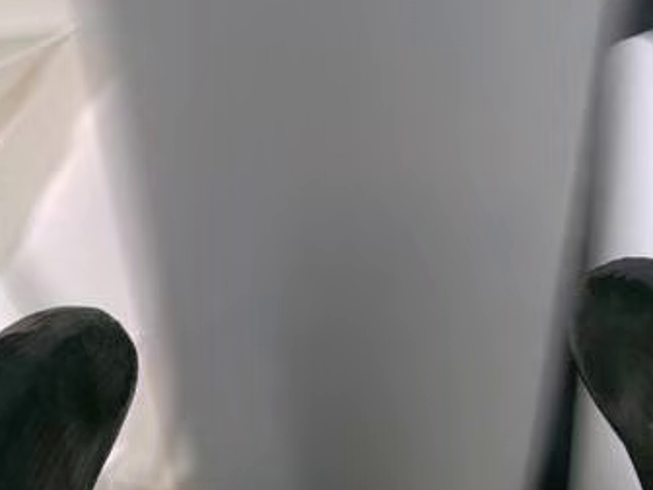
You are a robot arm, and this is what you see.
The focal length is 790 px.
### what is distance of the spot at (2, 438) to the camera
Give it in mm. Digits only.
67

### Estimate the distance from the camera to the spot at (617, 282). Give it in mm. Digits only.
93

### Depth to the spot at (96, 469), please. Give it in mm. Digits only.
92

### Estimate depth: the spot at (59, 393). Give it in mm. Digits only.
79

